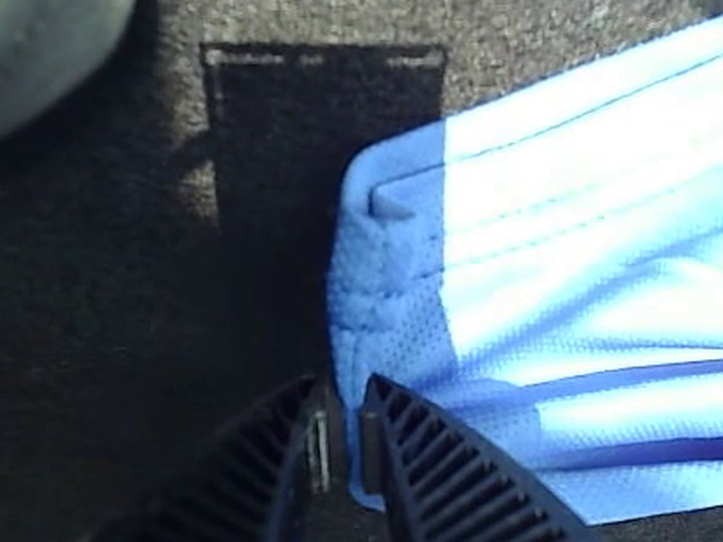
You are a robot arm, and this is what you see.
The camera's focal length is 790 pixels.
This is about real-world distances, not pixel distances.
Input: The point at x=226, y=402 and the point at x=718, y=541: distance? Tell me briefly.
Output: 13.3 cm or so.
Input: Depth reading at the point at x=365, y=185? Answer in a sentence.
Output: I'd say 14.4 cm.
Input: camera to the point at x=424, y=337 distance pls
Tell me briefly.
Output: Depth: 15.5 cm.
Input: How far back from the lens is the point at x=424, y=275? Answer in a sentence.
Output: The camera is 15.0 cm from the point at x=424, y=275.
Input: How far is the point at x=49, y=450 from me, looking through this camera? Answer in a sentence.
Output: It's roughly 20.1 cm from the lens.
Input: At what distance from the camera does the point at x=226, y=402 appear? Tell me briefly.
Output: Roughly 18.5 cm.
